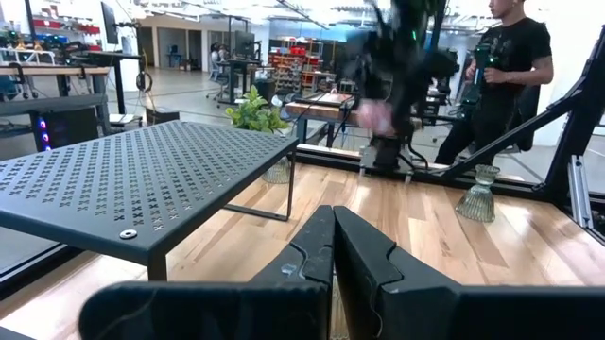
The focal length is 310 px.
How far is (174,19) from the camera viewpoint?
13.388ft

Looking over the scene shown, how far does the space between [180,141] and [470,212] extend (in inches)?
20.44

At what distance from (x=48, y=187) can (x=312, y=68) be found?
13.361 feet

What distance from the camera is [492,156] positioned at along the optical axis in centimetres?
67.4

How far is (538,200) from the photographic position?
0.681 m

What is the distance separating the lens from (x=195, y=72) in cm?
432.7

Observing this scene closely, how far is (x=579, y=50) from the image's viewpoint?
3231 millimetres

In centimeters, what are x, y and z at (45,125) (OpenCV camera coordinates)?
(-212.0, -39.6, 247.8)

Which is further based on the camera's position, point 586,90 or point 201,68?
point 201,68

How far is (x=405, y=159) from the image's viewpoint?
2.460 feet

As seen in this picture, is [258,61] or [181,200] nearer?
[181,200]

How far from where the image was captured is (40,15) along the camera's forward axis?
2821 mm

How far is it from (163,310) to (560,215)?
0.791 meters

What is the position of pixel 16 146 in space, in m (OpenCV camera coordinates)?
(-2.556, -0.236, 2.687)

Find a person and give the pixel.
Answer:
[500, 70]

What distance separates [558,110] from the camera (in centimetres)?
61.6

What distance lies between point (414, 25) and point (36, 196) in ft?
1.491

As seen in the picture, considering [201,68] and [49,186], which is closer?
[49,186]
